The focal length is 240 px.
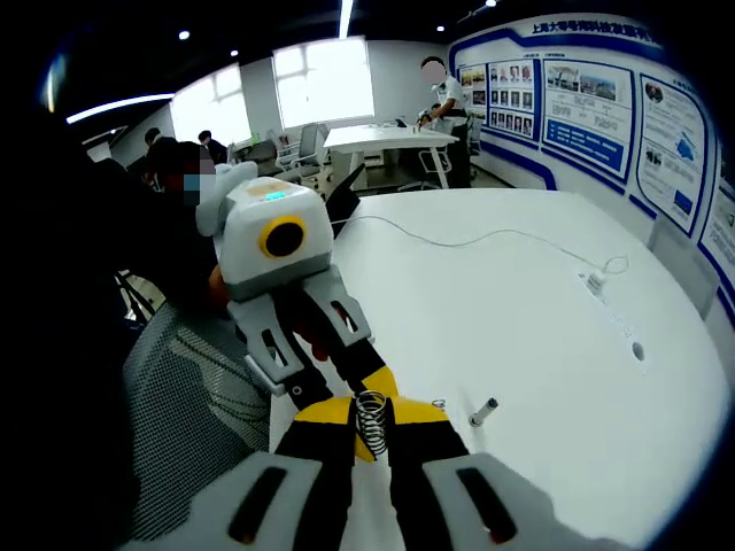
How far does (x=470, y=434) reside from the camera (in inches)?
8.27

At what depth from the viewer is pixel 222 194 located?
0.115 meters

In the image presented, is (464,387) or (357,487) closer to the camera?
(357,487)

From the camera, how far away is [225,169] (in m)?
0.123

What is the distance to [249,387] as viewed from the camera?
0.286m

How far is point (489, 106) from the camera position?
2.469 m

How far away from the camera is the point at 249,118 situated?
3202mm

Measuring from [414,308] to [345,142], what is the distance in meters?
1.899

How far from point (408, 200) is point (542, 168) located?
2.450 meters

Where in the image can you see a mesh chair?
(185,390)

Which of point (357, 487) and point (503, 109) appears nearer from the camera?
point (357, 487)

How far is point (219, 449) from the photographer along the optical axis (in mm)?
197

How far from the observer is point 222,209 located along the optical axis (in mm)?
117

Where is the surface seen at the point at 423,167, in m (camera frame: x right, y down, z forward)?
(0.509, -1.162, 2.175)

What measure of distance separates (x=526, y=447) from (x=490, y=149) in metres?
3.793

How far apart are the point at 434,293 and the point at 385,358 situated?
140 millimetres

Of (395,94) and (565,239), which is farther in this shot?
(395,94)

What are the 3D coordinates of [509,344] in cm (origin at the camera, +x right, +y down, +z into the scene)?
(18.9, 8.4, 28.8)
